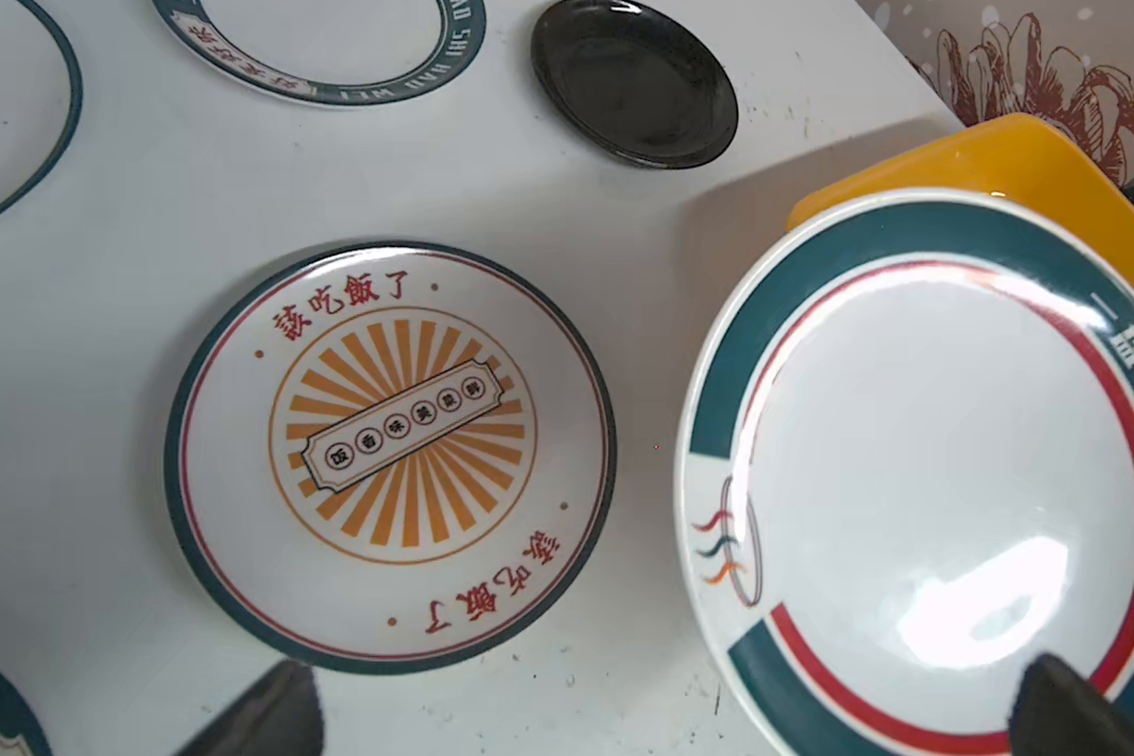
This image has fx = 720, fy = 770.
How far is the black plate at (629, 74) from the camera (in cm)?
46.9
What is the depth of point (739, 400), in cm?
22.1
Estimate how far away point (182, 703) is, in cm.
24.8
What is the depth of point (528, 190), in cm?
42.8
